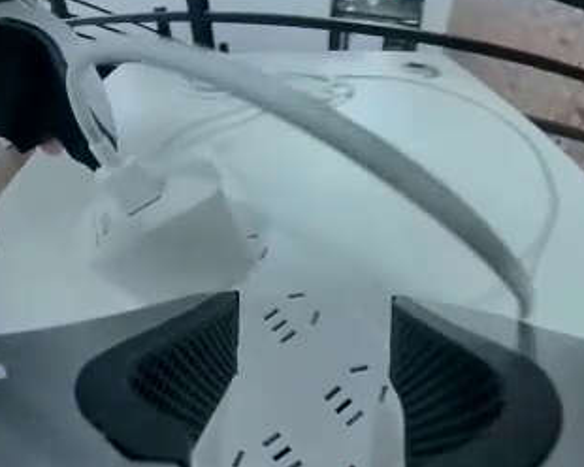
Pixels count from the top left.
the spot at <517, 213>-to-spot at <454, 164> depth gap = 3.8 centimetres
estimated 3D distance, the spot at <481, 275> to the spot at <428, 159> = 11.6 centimetres
closer to viewer the spot at <481, 275> vs the spot at <428, 159> = the spot at <481, 275>
Euclidean distance the spot at <454, 164> to the spot at <517, 213> = 6.8 centimetres
point-to-point distance the spot at <315, 240>–the spot at <146, 134> = 21.4 centimetres
distance from camera to the spot at <315, 240> = 18.5 centimetres
